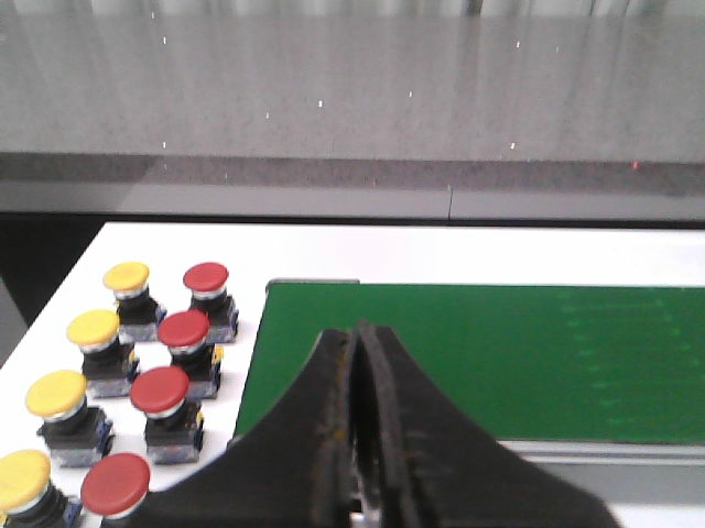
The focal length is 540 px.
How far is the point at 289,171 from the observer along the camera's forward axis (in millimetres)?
602

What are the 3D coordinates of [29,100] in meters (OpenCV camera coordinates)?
(-0.426, -0.183, 0.716)

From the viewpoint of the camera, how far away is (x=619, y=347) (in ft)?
1.299

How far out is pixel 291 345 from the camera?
1.318 feet

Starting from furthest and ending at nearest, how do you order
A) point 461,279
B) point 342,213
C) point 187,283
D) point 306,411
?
1. point 342,213
2. point 461,279
3. point 187,283
4. point 306,411

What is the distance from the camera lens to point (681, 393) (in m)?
0.362

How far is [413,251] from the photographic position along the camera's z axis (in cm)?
60.1

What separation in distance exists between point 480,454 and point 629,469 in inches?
15.72

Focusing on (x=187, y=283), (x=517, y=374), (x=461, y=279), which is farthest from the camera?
(x=461, y=279)

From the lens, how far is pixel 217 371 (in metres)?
0.447

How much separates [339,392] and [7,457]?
0.330 metres

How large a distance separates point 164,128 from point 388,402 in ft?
2.038

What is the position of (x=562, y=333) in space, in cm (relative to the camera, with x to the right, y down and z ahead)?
(15.7, 7.1, 40.7)

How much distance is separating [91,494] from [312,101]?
52.4 centimetres

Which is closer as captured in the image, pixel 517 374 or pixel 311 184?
pixel 517 374

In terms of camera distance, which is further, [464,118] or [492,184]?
[464,118]

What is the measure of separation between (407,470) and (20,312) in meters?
0.882

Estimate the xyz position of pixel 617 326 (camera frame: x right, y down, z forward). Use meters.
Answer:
(0.200, 0.066, 0.413)

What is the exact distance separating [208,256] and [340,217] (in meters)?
0.159

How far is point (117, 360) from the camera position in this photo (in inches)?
16.81

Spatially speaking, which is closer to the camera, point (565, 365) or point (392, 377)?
point (392, 377)

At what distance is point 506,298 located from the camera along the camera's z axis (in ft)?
1.440

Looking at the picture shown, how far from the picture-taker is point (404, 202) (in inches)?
24.60
